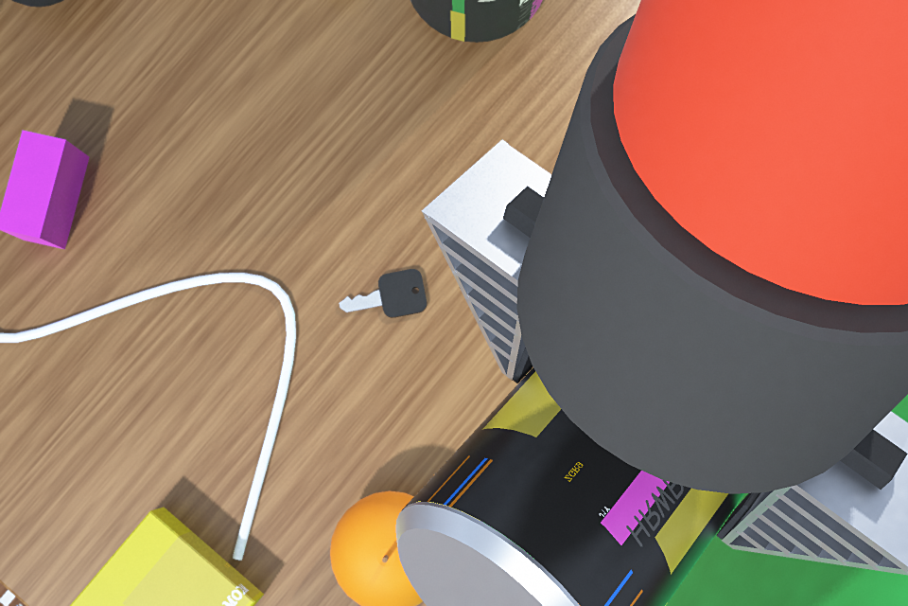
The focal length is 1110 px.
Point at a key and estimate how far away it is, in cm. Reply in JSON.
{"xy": [392, 295], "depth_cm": 61.1}
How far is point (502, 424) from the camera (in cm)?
28.0
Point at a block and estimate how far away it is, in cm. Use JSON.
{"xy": [43, 189], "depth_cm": 58.4}
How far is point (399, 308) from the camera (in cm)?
61.1
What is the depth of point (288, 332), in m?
0.608
